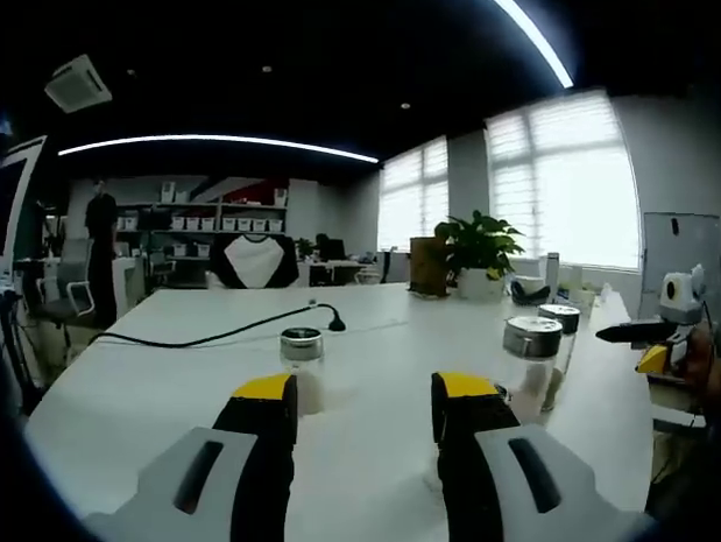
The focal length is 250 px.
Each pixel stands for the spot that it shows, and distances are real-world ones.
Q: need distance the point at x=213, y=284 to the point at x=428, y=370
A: approx 108.8 centimeters
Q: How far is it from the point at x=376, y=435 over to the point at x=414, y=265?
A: Best guess: 95.2 centimeters.
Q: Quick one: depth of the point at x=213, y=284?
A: It's 105.0 centimeters away.
